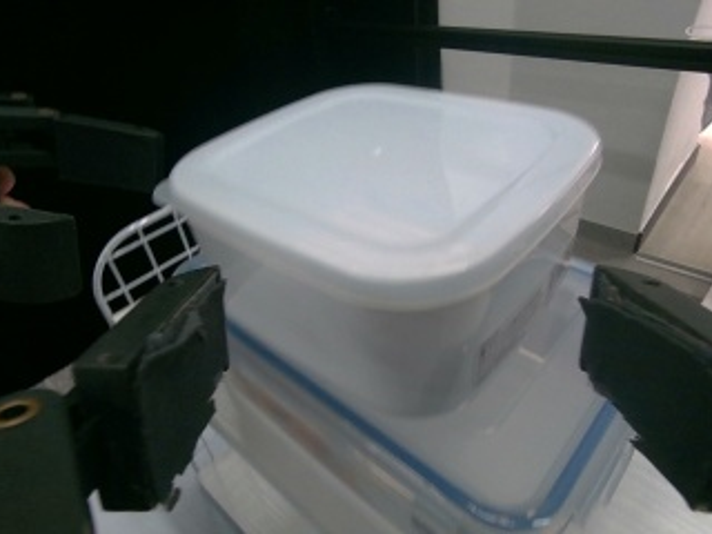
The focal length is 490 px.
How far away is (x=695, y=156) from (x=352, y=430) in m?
2.428

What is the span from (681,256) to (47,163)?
5.999ft

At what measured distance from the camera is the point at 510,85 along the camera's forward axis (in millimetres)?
1547

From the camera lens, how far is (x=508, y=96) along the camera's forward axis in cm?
157.2

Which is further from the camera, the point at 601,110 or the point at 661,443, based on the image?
the point at 601,110

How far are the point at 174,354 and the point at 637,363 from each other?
74 millimetres

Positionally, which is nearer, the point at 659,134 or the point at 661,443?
the point at 661,443

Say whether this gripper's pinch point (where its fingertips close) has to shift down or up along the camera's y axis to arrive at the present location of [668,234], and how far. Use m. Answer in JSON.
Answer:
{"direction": "up", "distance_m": 0.119}

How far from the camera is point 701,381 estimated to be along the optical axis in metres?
0.065

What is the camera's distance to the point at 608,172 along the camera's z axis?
1.520 meters

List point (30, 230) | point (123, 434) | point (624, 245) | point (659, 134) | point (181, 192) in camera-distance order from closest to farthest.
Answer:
1. point (123, 434)
2. point (30, 230)
3. point (181, 192)
4. point (659, 134)
5. point (624, 245)

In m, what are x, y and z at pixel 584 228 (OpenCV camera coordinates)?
(0.797, -0.136, 1.671)

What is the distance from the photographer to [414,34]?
1.024m

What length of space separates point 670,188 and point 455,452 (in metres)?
2.014

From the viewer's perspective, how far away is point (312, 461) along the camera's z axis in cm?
21.7

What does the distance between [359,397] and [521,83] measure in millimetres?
1585

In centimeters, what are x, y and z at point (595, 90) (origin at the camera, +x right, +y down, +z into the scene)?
(70.4, -52.0, 140.2)

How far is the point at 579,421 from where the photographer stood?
147 mm

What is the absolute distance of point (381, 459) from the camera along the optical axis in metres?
0.150

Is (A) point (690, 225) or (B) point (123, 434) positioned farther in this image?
(A) point (690, 225)

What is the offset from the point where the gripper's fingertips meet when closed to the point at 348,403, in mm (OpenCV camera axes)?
(-13, 40, 51)

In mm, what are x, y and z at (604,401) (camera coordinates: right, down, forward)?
(79, 43, 152)

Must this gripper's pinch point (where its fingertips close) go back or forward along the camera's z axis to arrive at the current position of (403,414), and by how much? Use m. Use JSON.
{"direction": "forward", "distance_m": 0.044}

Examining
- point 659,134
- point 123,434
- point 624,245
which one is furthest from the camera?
point 624,245

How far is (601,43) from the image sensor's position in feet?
2.583

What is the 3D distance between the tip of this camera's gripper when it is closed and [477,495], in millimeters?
65

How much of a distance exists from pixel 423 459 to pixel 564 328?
0.075 m
